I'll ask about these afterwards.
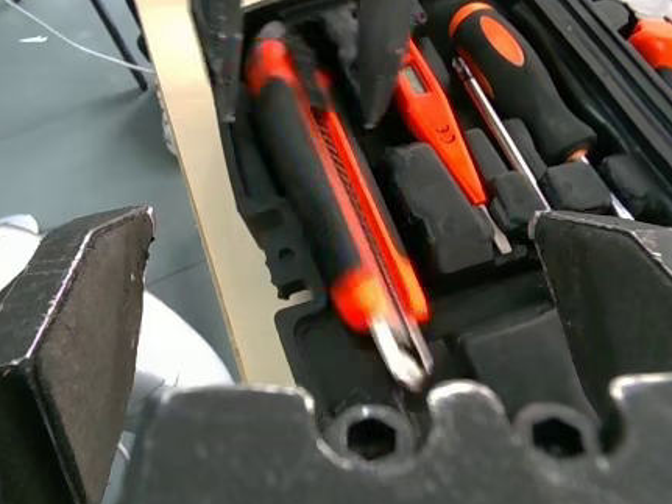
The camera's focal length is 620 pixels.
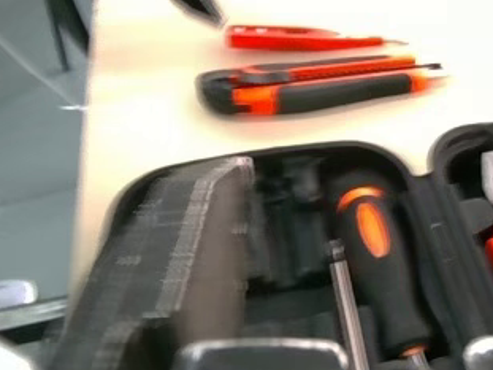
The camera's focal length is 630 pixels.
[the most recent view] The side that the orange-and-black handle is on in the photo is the right.
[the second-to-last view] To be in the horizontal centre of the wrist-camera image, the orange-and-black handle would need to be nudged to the left.
